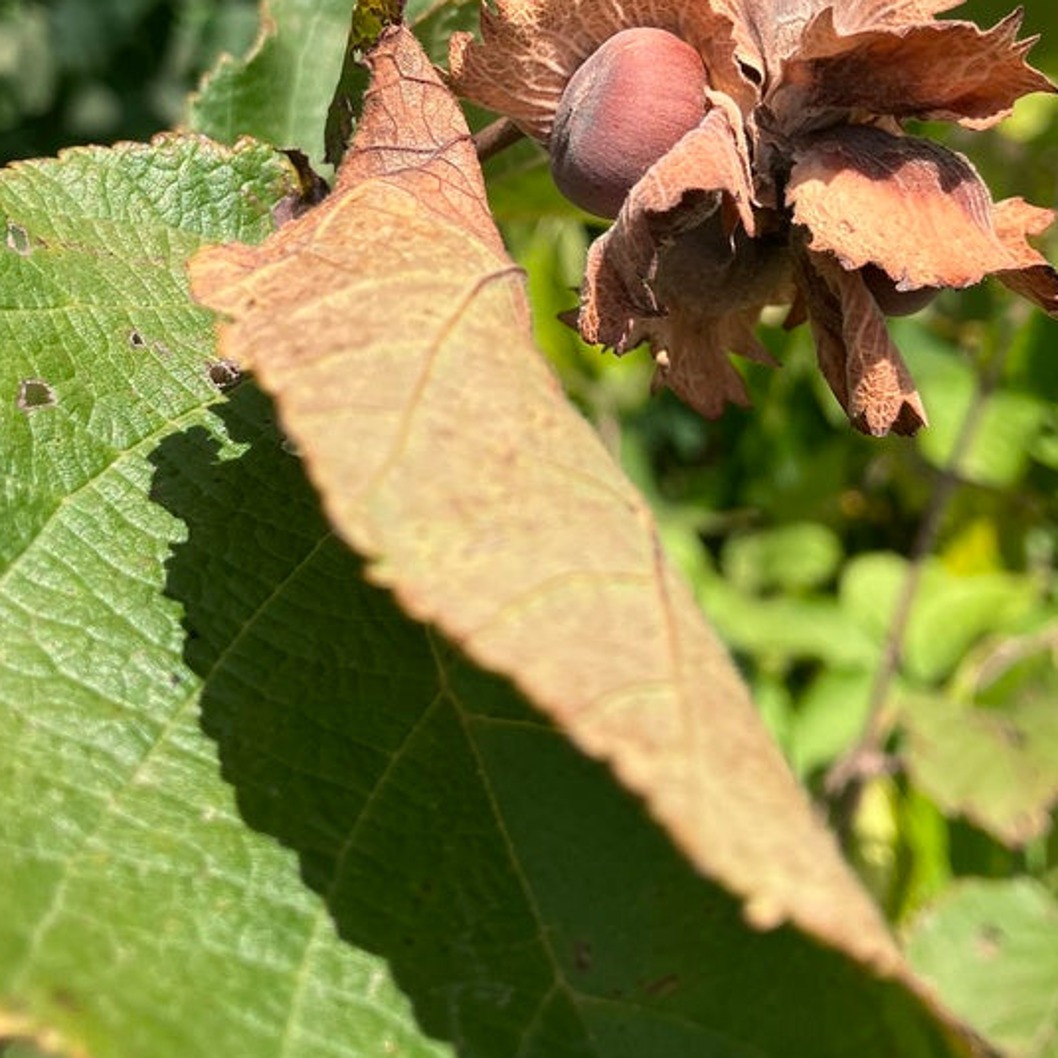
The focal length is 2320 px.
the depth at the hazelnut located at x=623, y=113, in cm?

19.8 cm.

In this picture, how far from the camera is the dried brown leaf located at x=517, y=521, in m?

0.172 m.

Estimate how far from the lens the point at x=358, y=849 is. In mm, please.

187 mm.

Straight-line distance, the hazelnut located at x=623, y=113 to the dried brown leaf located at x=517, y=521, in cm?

4.2 cm.

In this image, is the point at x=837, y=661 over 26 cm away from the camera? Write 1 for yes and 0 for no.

1

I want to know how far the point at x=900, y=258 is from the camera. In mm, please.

191 mm.

